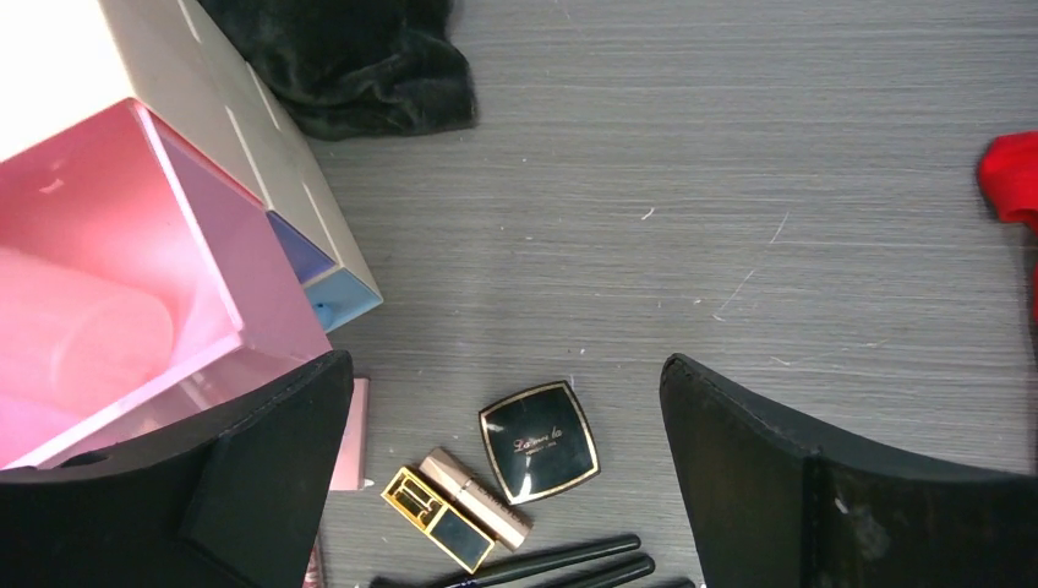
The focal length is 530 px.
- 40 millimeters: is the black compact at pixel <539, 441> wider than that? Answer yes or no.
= Yes
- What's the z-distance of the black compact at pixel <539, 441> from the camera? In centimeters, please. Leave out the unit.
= 33.0
